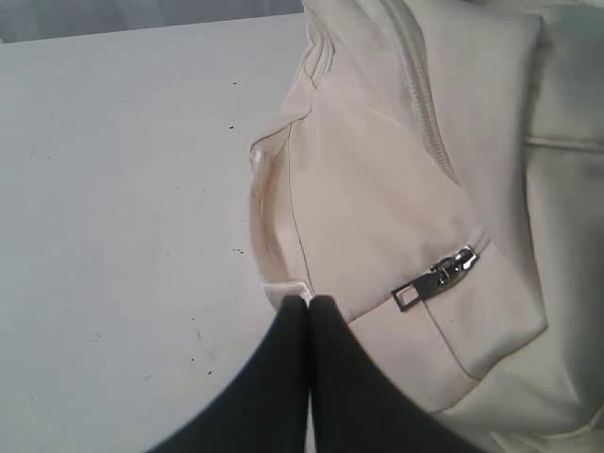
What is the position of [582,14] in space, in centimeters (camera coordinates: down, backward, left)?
(-5.4, -13.2, -7.9)

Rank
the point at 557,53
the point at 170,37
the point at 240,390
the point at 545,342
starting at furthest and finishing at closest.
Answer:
the point at 170,37, the point at 545,342, the point at 557,53, the point at 240,390

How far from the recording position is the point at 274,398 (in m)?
0.073

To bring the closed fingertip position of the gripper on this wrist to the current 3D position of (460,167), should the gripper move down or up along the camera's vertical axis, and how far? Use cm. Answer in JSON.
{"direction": "up", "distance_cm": 4.4}

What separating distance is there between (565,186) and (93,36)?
68.5 centimetres

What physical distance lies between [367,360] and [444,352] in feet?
0.383

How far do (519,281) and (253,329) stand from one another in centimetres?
15.8

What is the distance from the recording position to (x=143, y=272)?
315 millimetres

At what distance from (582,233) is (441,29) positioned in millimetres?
75

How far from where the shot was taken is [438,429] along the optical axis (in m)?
0.064

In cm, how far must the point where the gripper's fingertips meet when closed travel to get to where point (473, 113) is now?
7.9

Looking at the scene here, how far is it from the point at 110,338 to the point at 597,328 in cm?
24.7

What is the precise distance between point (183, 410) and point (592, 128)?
0.720 ft

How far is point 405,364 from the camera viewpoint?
0.200 metres

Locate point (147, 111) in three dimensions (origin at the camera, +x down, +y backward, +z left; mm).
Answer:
(-97, -486, 159)

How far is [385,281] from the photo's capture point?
8.61 inches

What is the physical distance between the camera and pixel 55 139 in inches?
18.01

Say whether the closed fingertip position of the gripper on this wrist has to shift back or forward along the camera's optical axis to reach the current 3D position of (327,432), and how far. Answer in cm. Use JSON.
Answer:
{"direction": "back", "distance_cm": 5.5}

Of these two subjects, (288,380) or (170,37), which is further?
(170,37)

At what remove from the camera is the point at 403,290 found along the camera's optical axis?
0.688ft

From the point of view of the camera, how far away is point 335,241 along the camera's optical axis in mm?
249

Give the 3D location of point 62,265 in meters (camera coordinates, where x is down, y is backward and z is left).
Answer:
(0.042, -0.326, 0.165)

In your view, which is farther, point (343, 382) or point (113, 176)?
point (113, 176)

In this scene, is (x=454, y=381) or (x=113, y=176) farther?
(x=113, y=176)

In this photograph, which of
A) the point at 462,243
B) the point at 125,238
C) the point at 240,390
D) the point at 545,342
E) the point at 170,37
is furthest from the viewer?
the point at 170,37

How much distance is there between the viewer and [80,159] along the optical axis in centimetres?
42.8

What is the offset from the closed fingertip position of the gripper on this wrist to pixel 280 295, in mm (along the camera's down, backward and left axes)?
(18, -136, 13)
